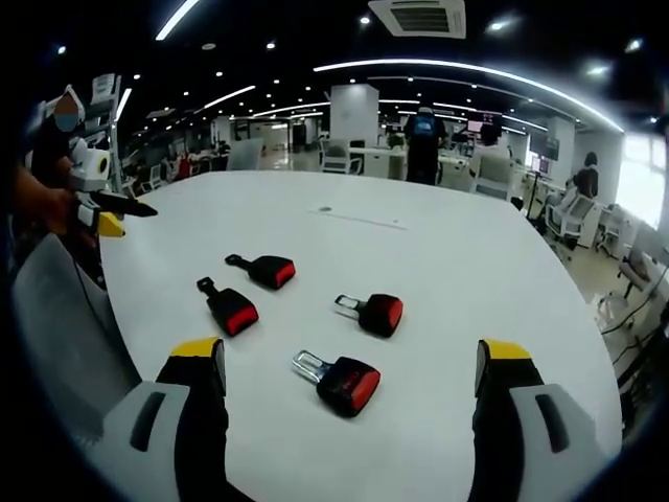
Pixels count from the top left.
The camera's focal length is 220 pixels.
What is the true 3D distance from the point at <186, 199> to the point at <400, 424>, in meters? 1.212 meters
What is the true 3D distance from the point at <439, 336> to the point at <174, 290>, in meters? 0.441 meters
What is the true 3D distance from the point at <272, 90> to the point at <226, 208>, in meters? 5.917 meters
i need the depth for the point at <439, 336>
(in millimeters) 253 millimeters
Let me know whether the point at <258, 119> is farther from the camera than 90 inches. Yes
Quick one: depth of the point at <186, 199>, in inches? 36.1 inches
